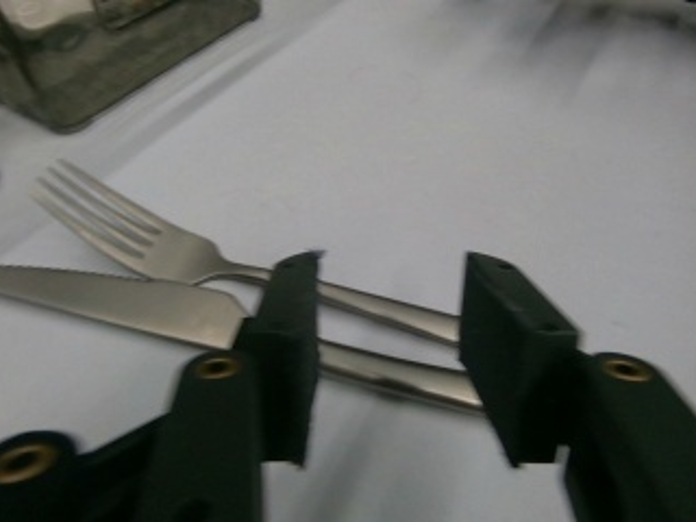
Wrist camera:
So is the point at (59, 386) further from the camera than 20cm, would you say? Reply YES or NO.

NO

How far does the point at (85, 118) lie from the point of view of this shot, in cm? Use a full sentence.

The point at (85, 118) lies at roughly 20.8cm from the camera.

Depth order question: does the point at (292, 357) come after the point at (88, 375) going away from the camera? Reply YES or NO.

NO

Which one's further back, the point at (281, 235) or the point at (664, 75)? Use a full sentence.

Out of the point at (281, 235) and the point at (664, 75), the one further from the camera is the point at (664, 75).

How far away from the viewer does the point at (31, 61) sit, in cm? Use a full sentence.

In camera coordinates, the point at (31, 61) has a depth of 17.9cm.

The point at (664, 75) to the point at (85, 118), how far, in cm? Use a full sentence.

Between the point at (664, 75) and the point at (85, 118), the distance is 32.5cm.

